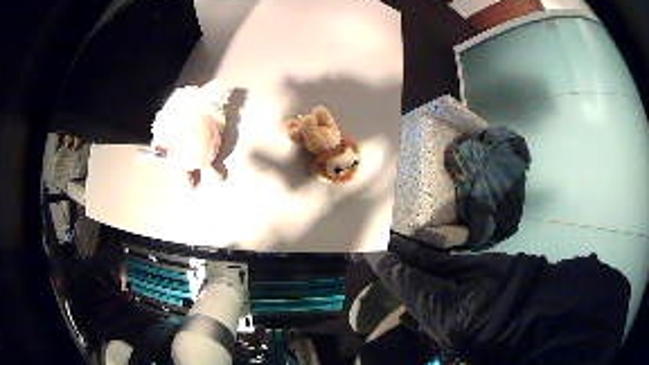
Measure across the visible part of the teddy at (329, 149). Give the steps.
Physical size ≈ 13.0 cm
Edges: (305, 115), (350, 178)
Size in pixels = √((350 − 305)² + (178 − 115)²) = 77 px
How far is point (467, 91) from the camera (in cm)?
163.4
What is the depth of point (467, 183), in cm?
96.1
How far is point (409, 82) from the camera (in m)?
1.391
